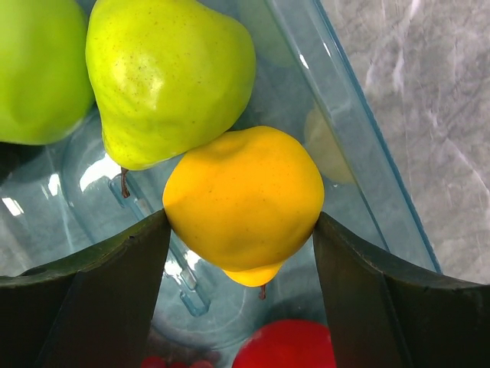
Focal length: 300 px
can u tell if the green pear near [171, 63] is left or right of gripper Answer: left
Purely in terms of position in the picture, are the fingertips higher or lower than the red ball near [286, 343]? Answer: higher
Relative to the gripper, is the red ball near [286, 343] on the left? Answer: no
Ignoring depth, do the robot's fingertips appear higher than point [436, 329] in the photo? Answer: yes
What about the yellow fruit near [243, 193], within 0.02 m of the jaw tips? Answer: no
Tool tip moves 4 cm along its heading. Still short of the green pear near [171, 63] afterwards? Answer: no
